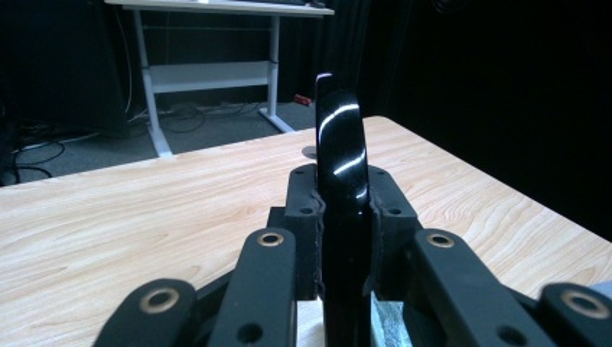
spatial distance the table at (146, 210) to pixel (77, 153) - 1.45 m
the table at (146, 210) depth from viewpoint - 0.39 m
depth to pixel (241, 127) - 1.90 m
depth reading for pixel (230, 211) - 0.41 m
